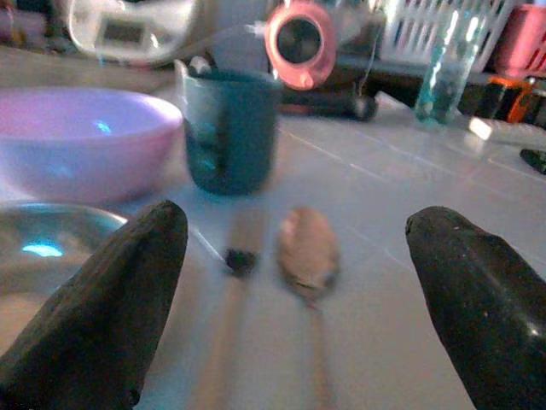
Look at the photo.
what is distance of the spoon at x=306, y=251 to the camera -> 21.5 centimetres
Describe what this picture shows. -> Black gripper fingers reach over a pale tabletop holding two long-handled utensils, a purple bowl, a metal bowl and a dark teal cup, with blurry clutter in the background.
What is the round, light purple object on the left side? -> A bowl
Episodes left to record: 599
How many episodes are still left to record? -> 599 episodes
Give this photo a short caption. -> Gripper above utensils on a cluttered table
